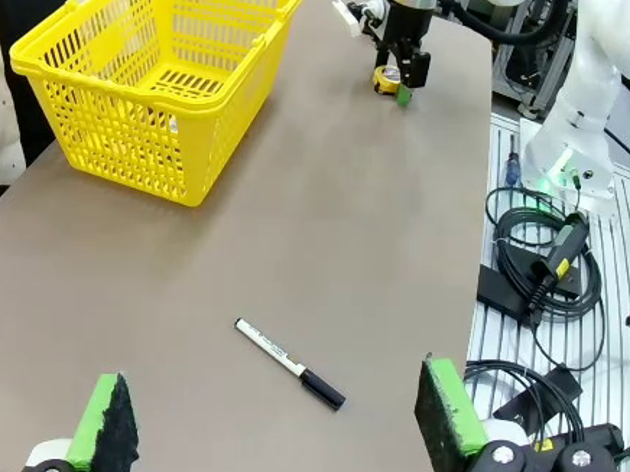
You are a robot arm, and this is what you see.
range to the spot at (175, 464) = 43.2cm
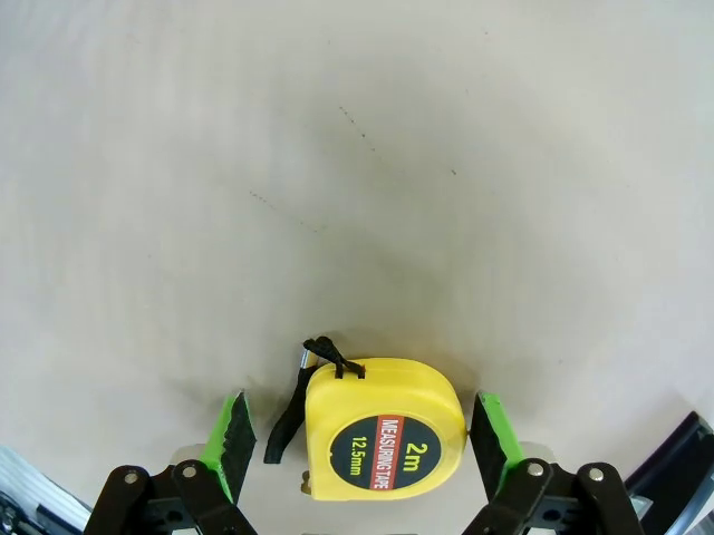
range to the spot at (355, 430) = 12.8cm
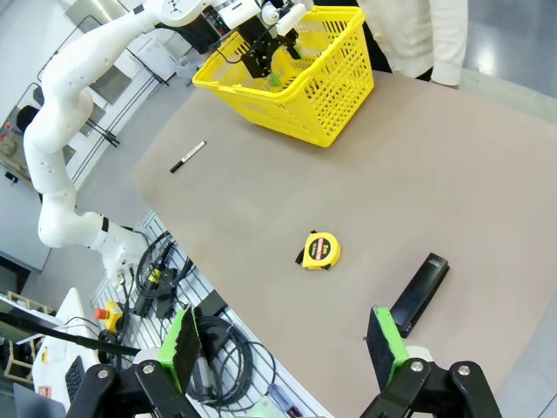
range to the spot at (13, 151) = 291.1cm
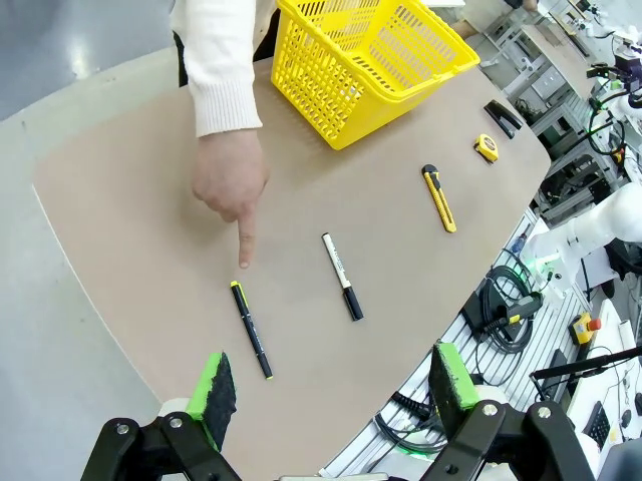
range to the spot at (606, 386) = 82.7cm
